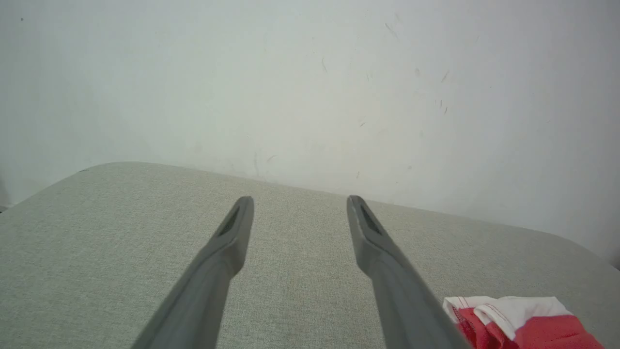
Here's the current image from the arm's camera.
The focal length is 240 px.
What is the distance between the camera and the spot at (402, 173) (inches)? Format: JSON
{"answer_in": 24.2}

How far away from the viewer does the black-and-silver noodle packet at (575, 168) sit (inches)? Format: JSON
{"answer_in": null}

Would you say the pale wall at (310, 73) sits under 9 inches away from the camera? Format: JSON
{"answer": false}

